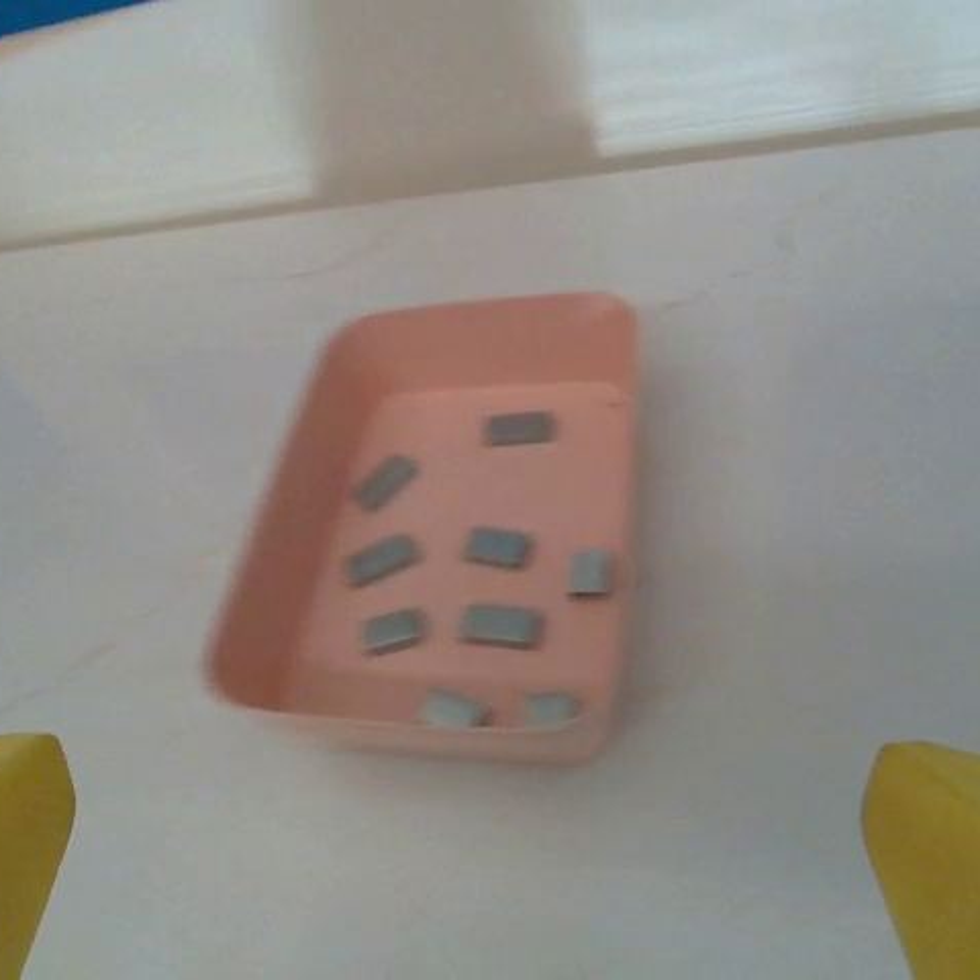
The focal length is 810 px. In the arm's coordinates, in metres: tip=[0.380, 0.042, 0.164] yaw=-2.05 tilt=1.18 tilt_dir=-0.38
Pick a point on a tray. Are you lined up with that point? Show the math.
Tray: at (280, 535)
Where the gripper would land if lowered straight down: below the picture
Offset right in the picture ~ -0.100 m
Offset up in the picture ~ 0.143 m
Picture right, in the arm's axes = (cos(yaw), sin(yaw)) = (cos(-2.05), sin(-2.05)) = (-0.461, -0.887)
Picture up, in the arm's axes = (-sin(yaw), cos(yaw)) = (0.887, -0.461)
Move = offset right * picture right + offset up * picture up = -0.100 * (-0.461, -0.887) + 0.143 * (0.887, -0.461) = (0.173, 0.023) m
Target = tip + move = (0.380, 0.042) + (0.173, 0.023) = (0.553, 0.065) m
Length of the move = sqrt(0.173**2 + 0.023**2) = 0.175 m
Lined up (within 0.02 m)? 0.175 >= 0.02, so no
